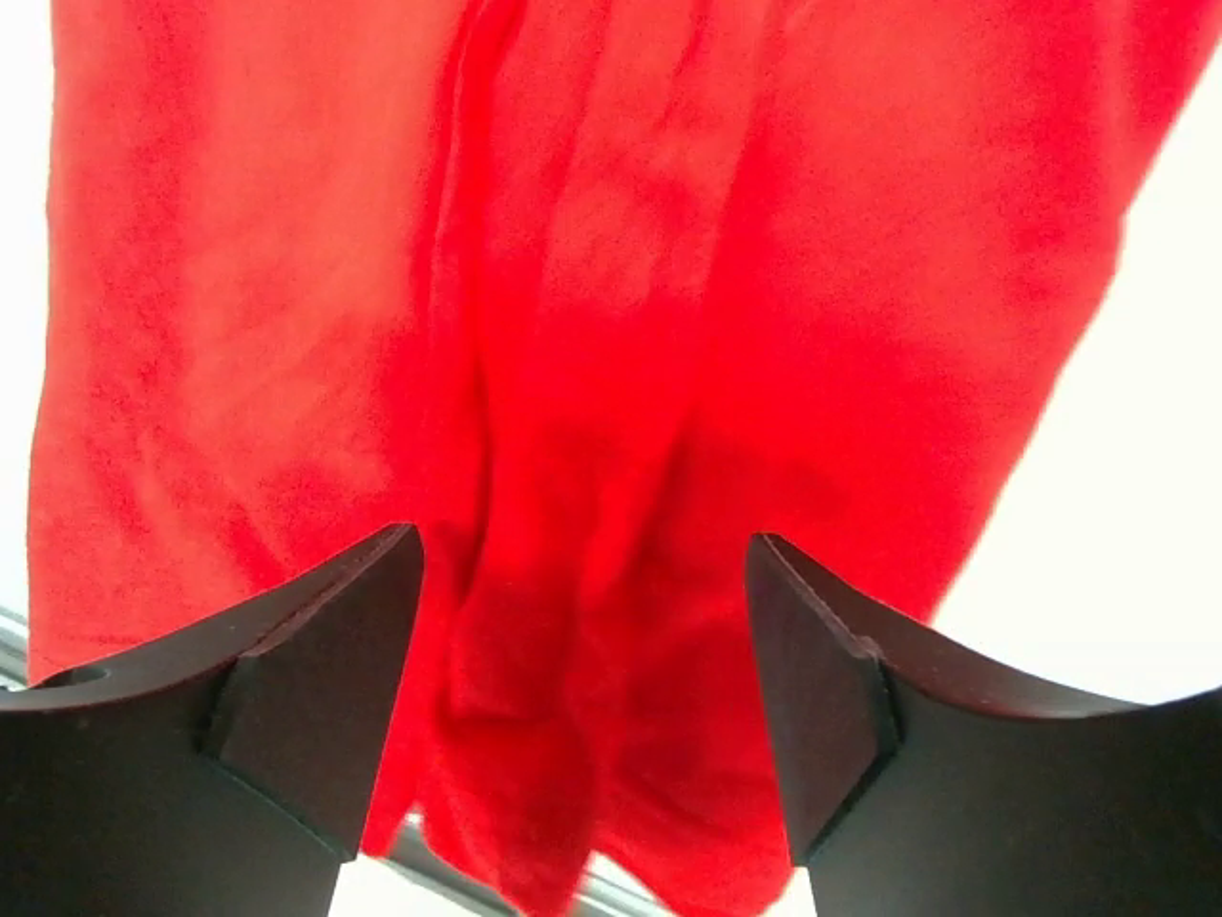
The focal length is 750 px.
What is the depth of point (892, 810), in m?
0.077
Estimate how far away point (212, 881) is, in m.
0.078
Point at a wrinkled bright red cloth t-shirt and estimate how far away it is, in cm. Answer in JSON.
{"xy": [631, 344], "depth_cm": 15.0}
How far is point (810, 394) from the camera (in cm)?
15.3
